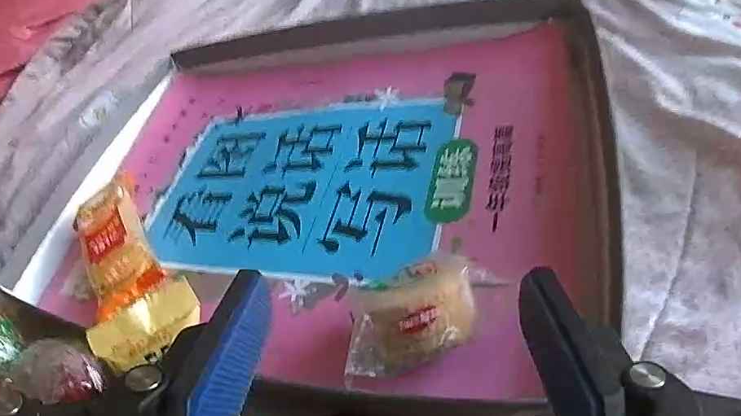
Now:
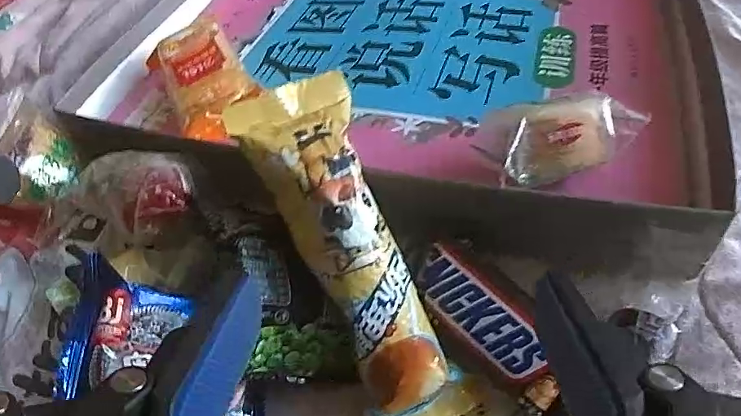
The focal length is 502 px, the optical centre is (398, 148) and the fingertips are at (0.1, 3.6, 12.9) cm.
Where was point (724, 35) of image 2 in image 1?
[652, 107]
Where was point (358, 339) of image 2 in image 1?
out of view
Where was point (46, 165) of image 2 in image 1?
out of view
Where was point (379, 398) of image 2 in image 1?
out of view
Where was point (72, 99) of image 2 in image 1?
[9, 277]
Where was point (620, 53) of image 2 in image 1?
[524, 162]
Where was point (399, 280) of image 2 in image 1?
out of view
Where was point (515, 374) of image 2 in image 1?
out of view
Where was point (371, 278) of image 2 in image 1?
out of view
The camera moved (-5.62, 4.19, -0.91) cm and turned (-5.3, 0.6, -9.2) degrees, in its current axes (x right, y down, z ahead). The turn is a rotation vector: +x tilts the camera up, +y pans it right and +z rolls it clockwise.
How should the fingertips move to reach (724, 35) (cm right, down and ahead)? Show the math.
In image 1: (652, 107)
Lens distortion: too large to triangulate
Estimated depth ~ 23.0 cm
Right of the camera ~ 18.0 cm
Down from the camera ~ -6.3 cm
Offset = (right, down, depth) - fingertips = (18.0, -6.3, 23.0) - (0.1, 3.6, 12.9) = (17.9, -9.9, 10.1) cm
Would the fingertips close on that exact spot? no
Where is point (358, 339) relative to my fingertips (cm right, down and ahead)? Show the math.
In image 1: out of view, so can't triangulate
Estimated depth ~ 13.2 cm
Right of the camera ~ -1.1 cm
Down from the camera ~ 5.3 cm
Offset = (right, down, depth) - fingertips = (-1.1, 5.3, 13.2) - (0.1, 3.6, 12.9) = (-1.2, 1.7, 0.3) cm
Would the fingertips close on that exact spot? maybe
